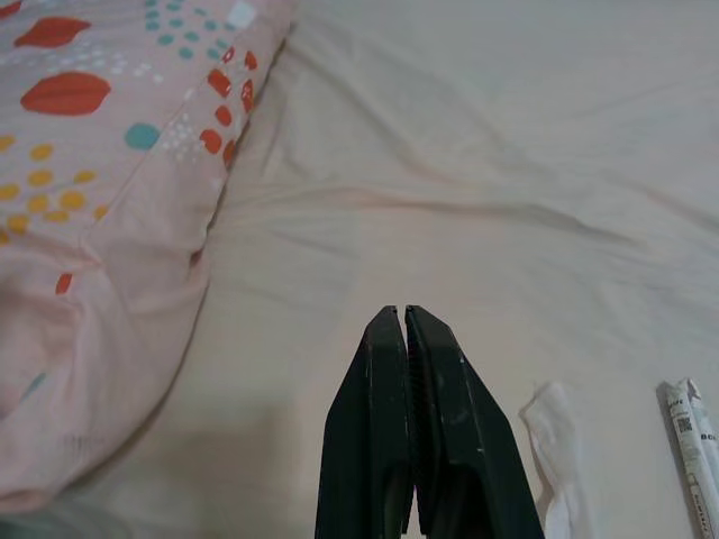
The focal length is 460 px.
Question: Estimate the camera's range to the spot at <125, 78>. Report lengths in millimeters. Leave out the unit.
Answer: 314

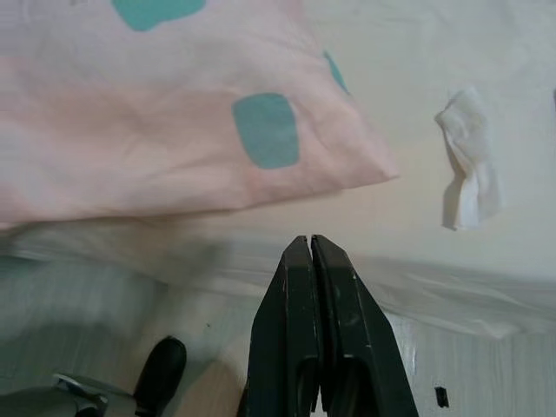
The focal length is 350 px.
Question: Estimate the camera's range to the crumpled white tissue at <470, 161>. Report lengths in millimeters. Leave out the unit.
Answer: 294

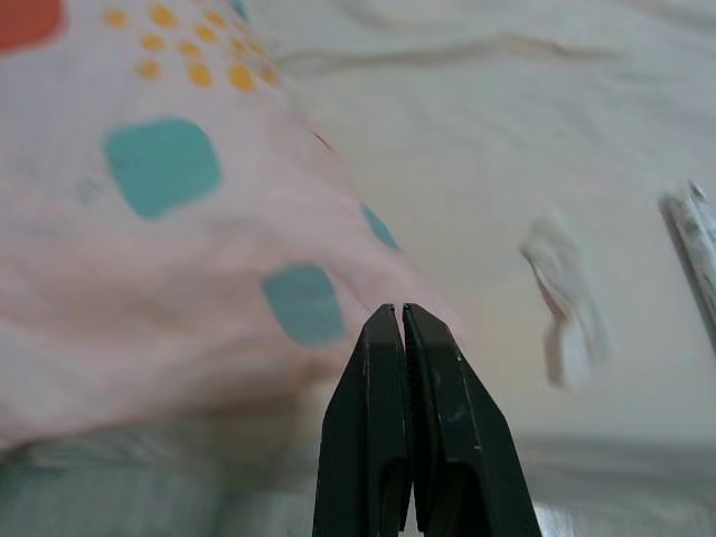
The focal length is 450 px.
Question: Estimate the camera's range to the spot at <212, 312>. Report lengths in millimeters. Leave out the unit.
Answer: 196

